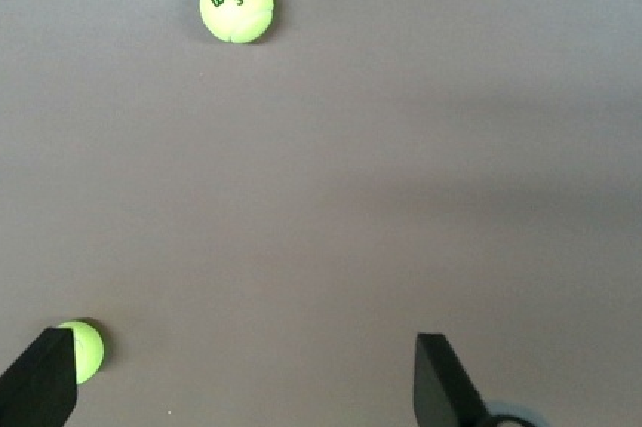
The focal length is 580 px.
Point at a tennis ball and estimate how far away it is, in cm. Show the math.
Pixel: (236, 5)
Edges: (200, 5), (273, 5)
Span in pixels = 273 − 200 = 73 px
Real span ≈ 6.7 cm
Depth = focal length × real span ÷ span in pixels = 580 × 6.7 ÷ 73 = 53.2 cm
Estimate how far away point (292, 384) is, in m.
0.660
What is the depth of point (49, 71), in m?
0.602
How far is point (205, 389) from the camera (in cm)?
67.0
